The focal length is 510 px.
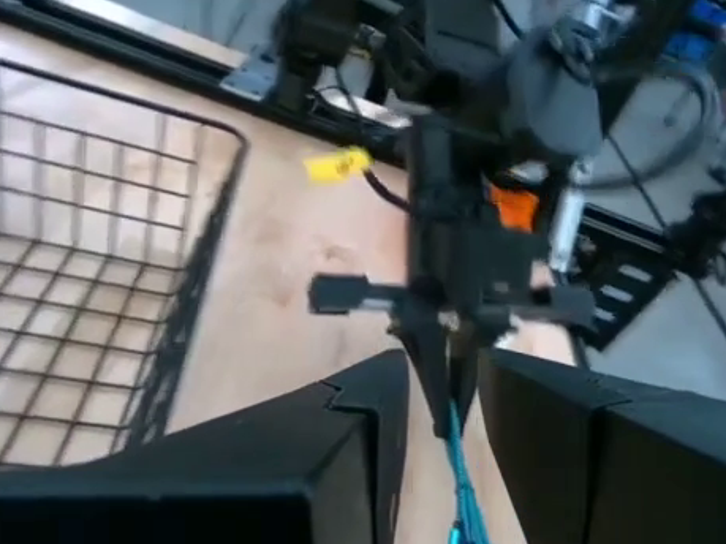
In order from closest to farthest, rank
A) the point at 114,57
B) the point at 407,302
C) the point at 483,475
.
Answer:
the point at 407,302, the point at 483,475, the point at 114,57

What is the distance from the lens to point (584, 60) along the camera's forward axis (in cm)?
27.0

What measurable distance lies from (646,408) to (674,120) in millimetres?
5659

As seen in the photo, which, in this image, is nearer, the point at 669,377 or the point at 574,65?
the point at 574,65

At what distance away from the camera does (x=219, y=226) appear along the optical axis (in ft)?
0.926

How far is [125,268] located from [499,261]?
11.31 inches

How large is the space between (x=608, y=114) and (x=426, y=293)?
42.1cm

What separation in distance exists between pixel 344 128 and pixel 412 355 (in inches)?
16.20

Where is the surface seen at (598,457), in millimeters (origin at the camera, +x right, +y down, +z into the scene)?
(29, 23, 61)

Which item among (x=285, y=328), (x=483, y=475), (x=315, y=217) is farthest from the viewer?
(x=315, y=217)

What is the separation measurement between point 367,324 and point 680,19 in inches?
18.31

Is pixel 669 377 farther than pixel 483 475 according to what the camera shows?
Yes

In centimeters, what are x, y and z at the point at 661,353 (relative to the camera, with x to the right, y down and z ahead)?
(124.9, 34.1, 205.6)

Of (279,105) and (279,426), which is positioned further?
(279,105)

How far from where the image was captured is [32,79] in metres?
0.547

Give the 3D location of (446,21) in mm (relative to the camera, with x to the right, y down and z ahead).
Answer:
(55, -163, 330)

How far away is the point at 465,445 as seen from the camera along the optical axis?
37.9cm

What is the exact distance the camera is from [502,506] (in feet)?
1.144

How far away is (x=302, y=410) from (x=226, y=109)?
631 mm

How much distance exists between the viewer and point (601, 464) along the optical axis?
2.37 inches

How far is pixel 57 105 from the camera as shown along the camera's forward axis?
529 millimetres

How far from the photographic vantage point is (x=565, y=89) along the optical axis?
0.265 meters

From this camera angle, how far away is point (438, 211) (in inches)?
12.18
